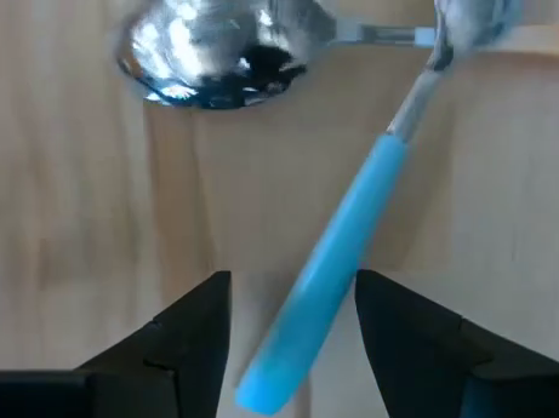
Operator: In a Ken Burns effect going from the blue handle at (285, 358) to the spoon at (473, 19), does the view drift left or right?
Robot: right
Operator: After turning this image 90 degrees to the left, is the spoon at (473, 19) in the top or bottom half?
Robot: top
